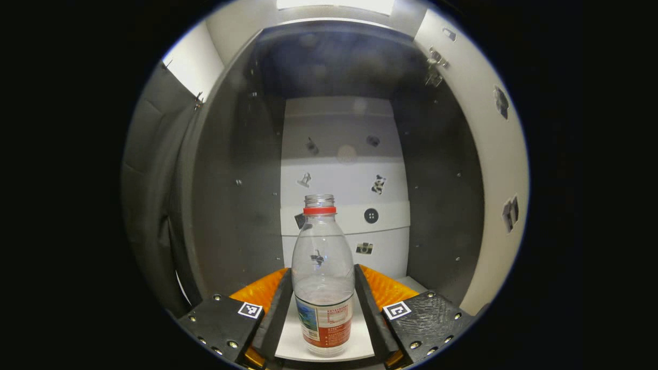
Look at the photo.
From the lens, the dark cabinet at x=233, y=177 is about 23.3 cm away.
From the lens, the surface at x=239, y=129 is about 24.5 cm away.
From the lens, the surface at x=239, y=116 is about 24.0 cm away.
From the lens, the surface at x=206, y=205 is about 16.4 cm away.
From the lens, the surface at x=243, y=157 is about 26.5 cm away.
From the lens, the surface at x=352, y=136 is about 51.2 cm away.
